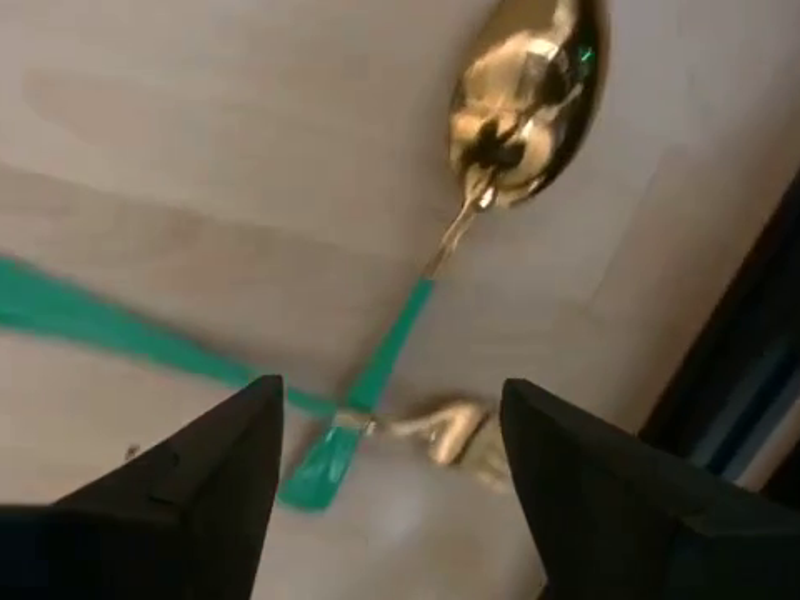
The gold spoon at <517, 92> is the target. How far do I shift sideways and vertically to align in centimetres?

2.9 cm right and 5.8 cm up in the gripper frame.

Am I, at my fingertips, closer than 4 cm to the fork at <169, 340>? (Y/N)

N

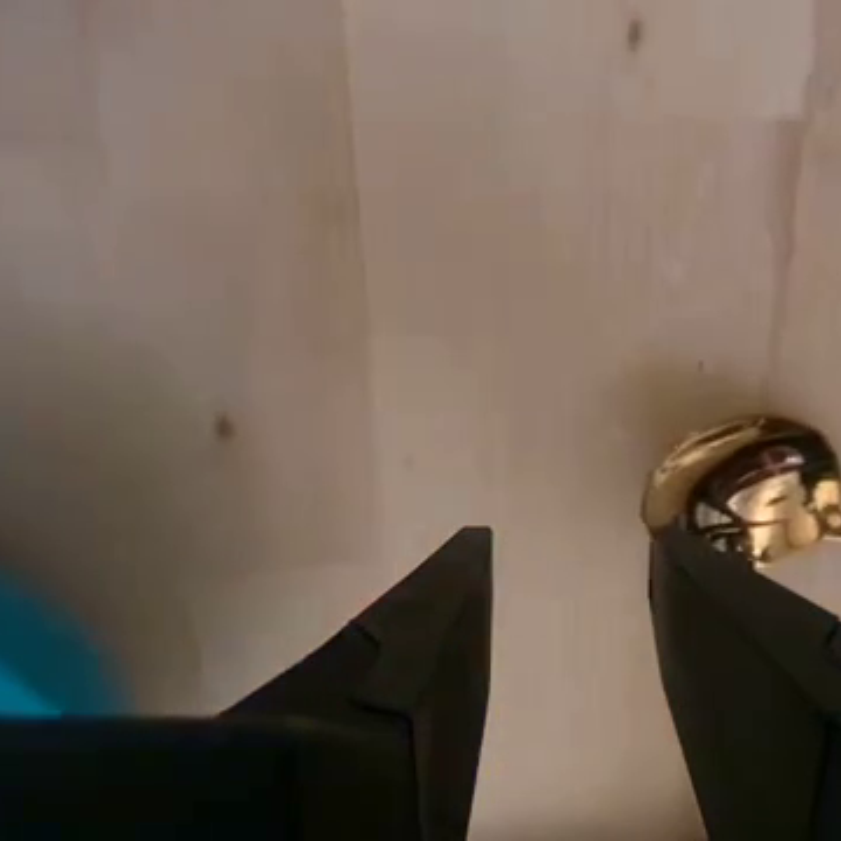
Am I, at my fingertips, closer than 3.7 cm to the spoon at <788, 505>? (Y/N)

N

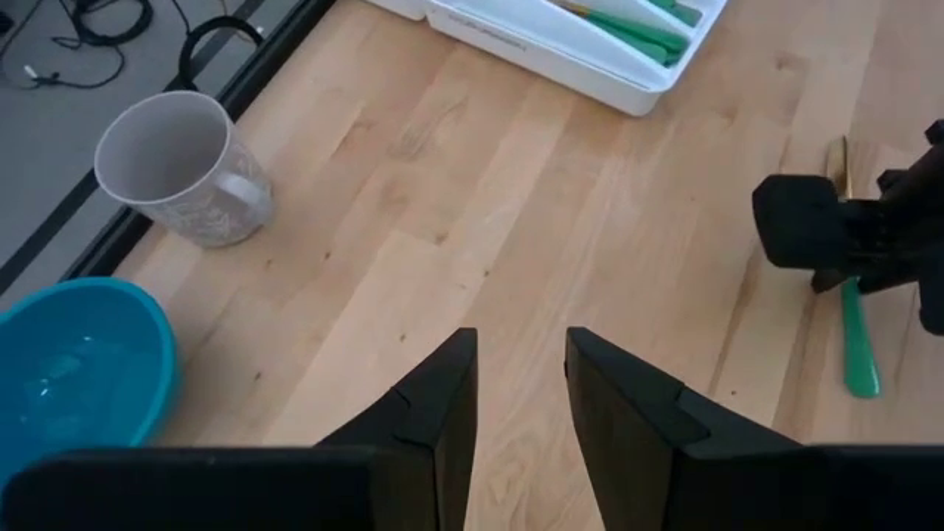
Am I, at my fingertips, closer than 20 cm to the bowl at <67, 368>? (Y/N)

N

